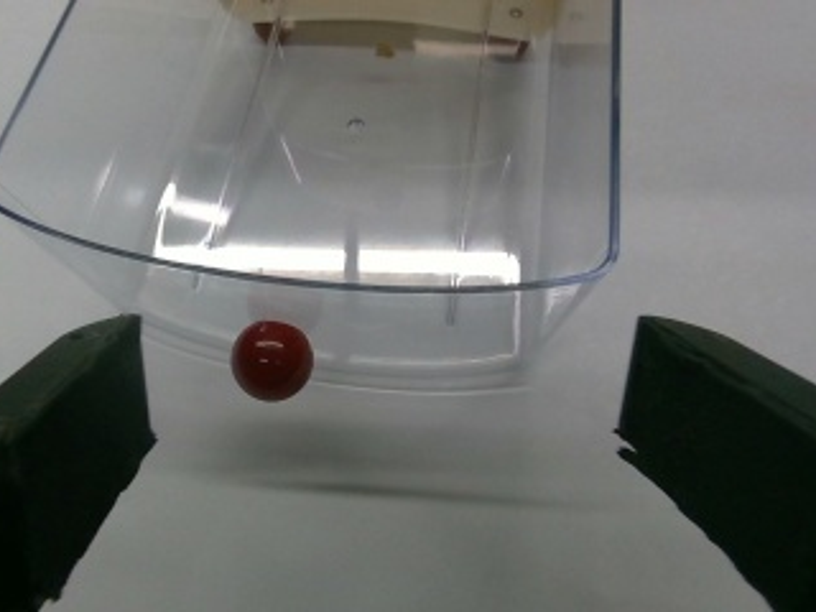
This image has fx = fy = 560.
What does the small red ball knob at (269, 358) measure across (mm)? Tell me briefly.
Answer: Approximately 17 millimetres.
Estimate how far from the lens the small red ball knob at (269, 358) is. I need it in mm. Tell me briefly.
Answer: The small red ball knob at (269, 358) sits about 112 millimetres away.
